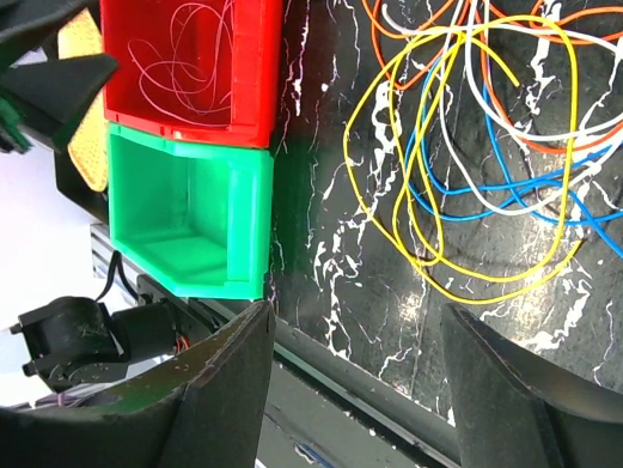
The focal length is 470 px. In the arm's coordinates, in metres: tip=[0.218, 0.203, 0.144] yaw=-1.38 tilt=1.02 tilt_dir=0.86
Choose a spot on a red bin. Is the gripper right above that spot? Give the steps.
Red bin: at (191, 23)
Where the gripper would land: (539, 261)
Error right in the image ~ -0.330 m
Error up in the image ~ 0.191 m
Image right, in the arm's axes = (cos(yaw), sin(yaw)) = (cos(-1.38), sin(-1.38)) = (0.190, -0.982)
Image up, in the arm's axes = (-sin(yaw), cos(yaw)) = (0.982, 0.190)
Move = error right * image right + error up * image up = -0.330 * (0.190, -0.982) + 0.191 * (0.982, 0.190) = (0.125, 0.360) m
Target = tip + move = (0.218, 0.203) + (0.125, 0.360) = (0.343, 0.563) m
Length of the move = sqrt(0.125**2 + 0.360**2) = 0.381 m
Lined up (within 0.02 m)? 0.381 >= 0.02, so no
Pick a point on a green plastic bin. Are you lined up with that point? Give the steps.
Green plastic bin: at (191, 205)
Where the gripper would land: (539, 261)
Error right in the image ~ -0.372 m
Error up in the image ~ 0.021 m
Image right, in the arm's axes = (cos(yaw), sin(yaw)) = (cos(-1.38), sin(-1.38)) = (0.190, -0.982)
Image up, in the arm's axes = (-sin(yaw), cos(yaw)) = (0.982, 0.190)
Move = error right * image right + error up * image up = -0.372 * (0.190, -0.982) + 0.021 * (0.982, 0.190) = (-0.050, 0.369) m
Target = tip + move = (0.218, 0.203) + (-0.050, 0.369) = (0.168, 0.572) m
Length of the move = sqrt((-0.050)**2 + 0.369**2) = 0.372 m
Lined up (within 0.02 m)? 0.372 >= 0.02, so no
